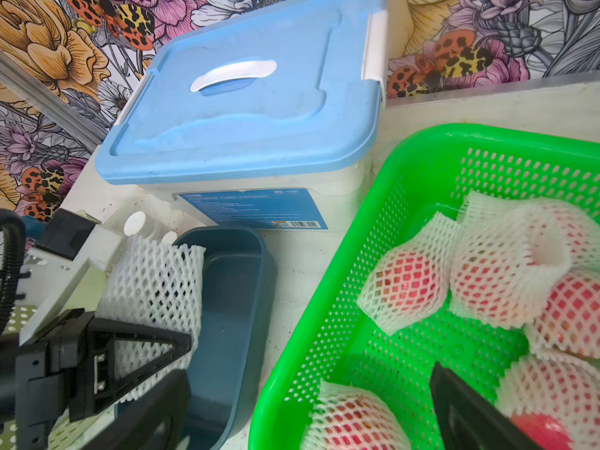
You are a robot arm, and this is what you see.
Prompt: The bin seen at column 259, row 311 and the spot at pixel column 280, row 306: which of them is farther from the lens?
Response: spot at pixel column 280, row 306

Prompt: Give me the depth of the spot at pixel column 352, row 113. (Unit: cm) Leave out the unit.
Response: 20.5

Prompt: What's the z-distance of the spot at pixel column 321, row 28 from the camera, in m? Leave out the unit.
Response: 0.280

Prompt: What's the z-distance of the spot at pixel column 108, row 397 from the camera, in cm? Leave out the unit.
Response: 20.1

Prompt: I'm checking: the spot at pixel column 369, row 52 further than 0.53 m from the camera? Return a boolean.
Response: False

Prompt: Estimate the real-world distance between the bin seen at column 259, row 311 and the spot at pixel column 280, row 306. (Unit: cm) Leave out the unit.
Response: 5.3

